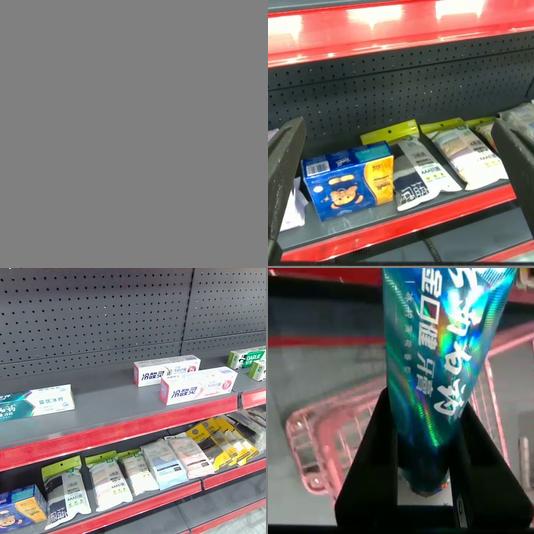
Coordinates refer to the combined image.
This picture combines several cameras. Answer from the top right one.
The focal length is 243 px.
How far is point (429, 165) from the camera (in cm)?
56.3
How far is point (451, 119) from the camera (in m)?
0.766
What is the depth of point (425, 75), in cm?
64.4
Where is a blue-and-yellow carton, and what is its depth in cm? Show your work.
Location: (349, 181)
Opposite edges: (308, 191), (393, 169)
Apparent span = sqrt((393 - 308)**2 + (191 - 169)**2) = 88 px
Physical span ~ 15.8 cm
Depth = focal length * physical span / apparent span = 243 * 15.8 / 88 = 43.6 cm
